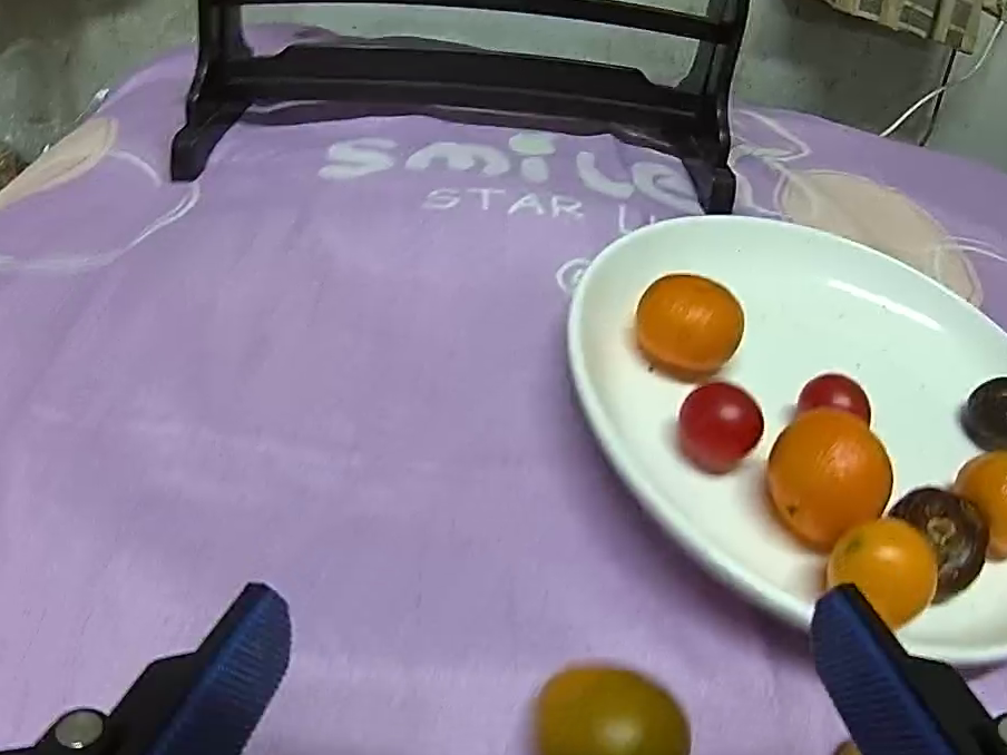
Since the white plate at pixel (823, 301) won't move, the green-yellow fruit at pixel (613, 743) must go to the right in the image to meet it.
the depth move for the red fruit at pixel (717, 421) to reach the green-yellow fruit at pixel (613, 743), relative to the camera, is closer
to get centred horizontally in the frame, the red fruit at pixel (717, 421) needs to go left.
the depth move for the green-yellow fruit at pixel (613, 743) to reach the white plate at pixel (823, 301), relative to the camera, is farther
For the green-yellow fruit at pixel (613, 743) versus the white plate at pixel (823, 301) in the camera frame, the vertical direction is down.
